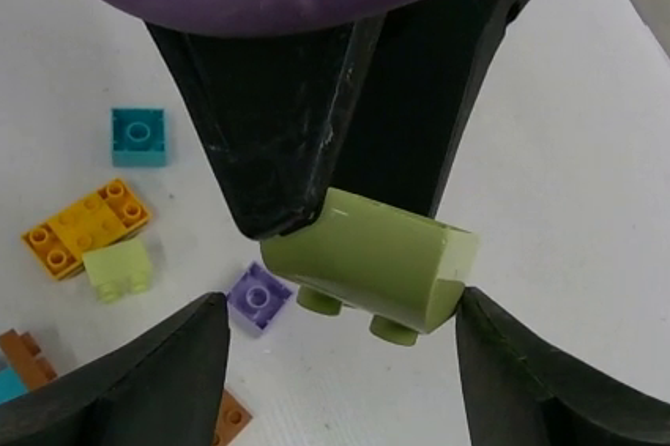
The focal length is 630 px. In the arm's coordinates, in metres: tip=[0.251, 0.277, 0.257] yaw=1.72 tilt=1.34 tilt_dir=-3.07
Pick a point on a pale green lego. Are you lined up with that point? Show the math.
Pale green lego: at (390, 262)
Spot straight below the gripper: (221, 432)
Gap right in the image ≈ -0.008 m (as if seen from straight overhead; perspective puts the point's pixel right of the landing spot)
Gap up in the image ≈ -0.011 m (as if seen from straight overhead; perspective puts the point's pixel above the landing spot)
Image right, in the arm's axes = (cos(yaw), sin(yaw)) = (cos(1.72), sin(1.72)) = (-0.149, 0.989)
Image up, in the arm's axes = (-sin(yaw), cos(yaw)) = (-0.989, -0.149)
Move = gap right · image right + gap up · image up = -0.008 · (-0.149, 0.989) + (-0.011) · (-0.989, -0.149) = (0.012, -0.006) m
New position = tip + move = (0.251, 0.277) + (0.012, -0.006) = (0.263, 0.271) m
Length of the move = √(0.012² + (-0.006)²) = 0.013 m
Lined up (within 0.02 m)? 0.013 < 0.02, so yes
